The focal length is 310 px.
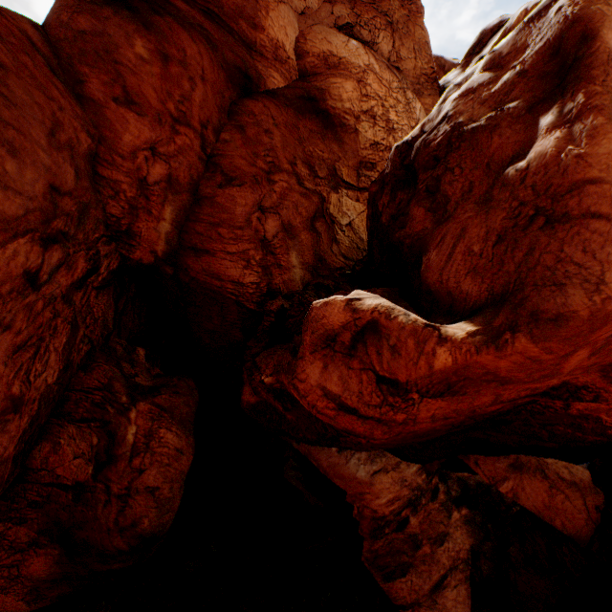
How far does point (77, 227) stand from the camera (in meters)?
10.5

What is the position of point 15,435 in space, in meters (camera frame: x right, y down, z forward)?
(-9.13, 4.08, 9.62)

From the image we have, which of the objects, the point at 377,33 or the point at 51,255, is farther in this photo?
the point at 377,33

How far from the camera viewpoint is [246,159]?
13031mm

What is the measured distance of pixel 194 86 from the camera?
12117 mm

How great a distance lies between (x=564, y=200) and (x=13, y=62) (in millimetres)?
14719

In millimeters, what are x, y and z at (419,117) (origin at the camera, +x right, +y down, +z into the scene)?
(6365, -10608, 17188)

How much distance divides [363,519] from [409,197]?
10.9 metres

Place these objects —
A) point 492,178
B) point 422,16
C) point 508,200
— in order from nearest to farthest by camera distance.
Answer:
point 508,200 < point 492,178 < point 422,16

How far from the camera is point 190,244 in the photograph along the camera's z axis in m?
14.1

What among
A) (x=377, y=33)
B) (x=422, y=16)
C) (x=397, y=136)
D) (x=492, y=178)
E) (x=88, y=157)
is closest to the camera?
(x=492, y=178)

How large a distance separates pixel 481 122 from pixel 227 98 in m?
10.9

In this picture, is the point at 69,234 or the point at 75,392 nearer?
the point at 69,234

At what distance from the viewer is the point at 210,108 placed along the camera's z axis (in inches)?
498

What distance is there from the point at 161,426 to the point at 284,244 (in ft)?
29.8

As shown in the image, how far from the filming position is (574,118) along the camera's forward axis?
494cm

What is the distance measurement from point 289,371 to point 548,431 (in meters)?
7.03

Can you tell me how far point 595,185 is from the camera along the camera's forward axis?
4.31 metres

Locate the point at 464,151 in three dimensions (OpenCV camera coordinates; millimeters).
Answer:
(3443, -3359, 6656)

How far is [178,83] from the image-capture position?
38.6 ft

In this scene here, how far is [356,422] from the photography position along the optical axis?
698 cm

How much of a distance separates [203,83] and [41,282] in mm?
9569

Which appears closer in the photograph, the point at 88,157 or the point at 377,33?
the point at 88,157
